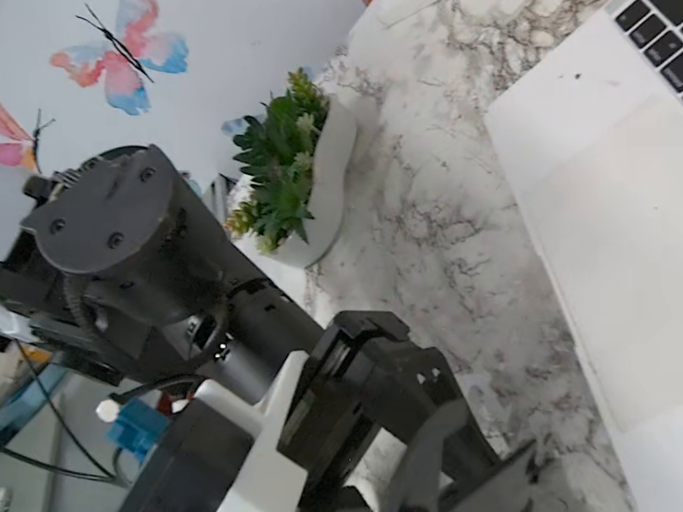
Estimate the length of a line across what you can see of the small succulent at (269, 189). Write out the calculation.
Real span ≈ 13.4 cm
Endpoints: (261, 245), (285, 92)
Span in the image = sqrt((285 - 261)^2 + (245 - 92)^2) = 155 px
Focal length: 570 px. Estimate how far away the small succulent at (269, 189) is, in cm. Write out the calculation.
Depth = focal length * real span / span in the image = 570 * 13.4 / 155 = 49.3 cm
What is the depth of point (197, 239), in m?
0.219
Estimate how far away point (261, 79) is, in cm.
73.4
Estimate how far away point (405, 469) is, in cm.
9.5
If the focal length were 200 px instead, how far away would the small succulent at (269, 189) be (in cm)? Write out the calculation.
Depth = focal length * real span / span in the image = 200 * 13.4 / 155 = 17.3 cm
